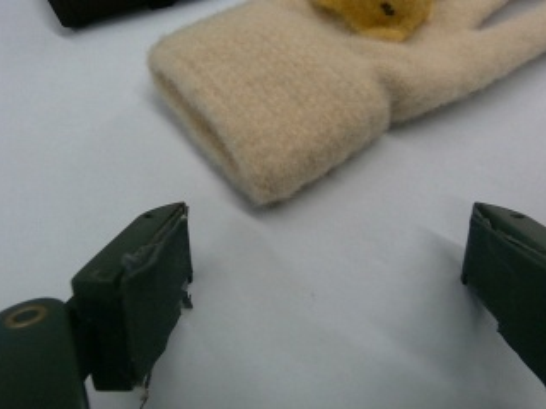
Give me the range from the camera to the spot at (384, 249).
107 mm
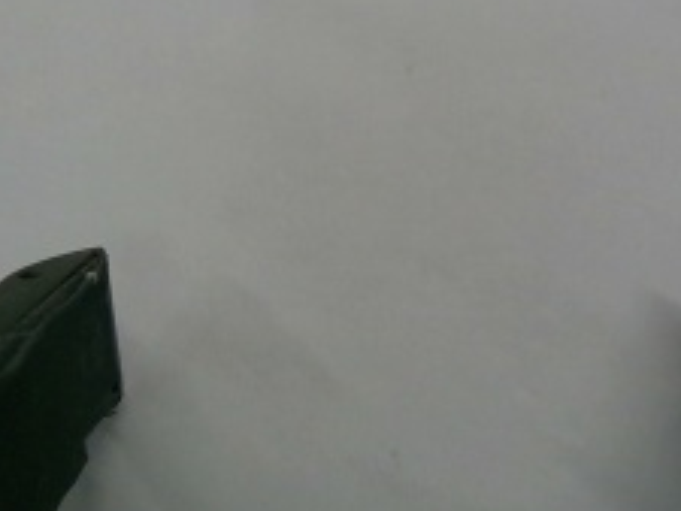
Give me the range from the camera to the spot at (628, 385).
99 mm
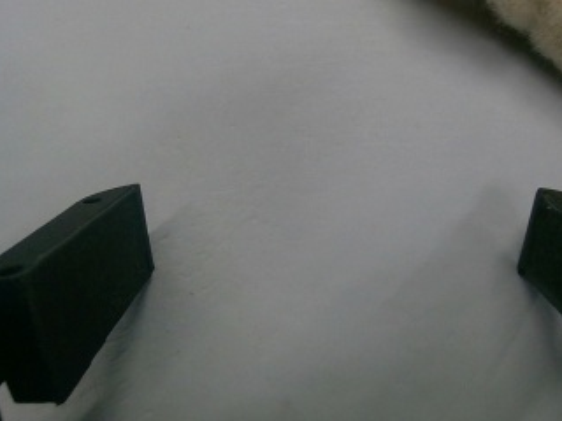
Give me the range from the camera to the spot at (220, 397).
86 mm
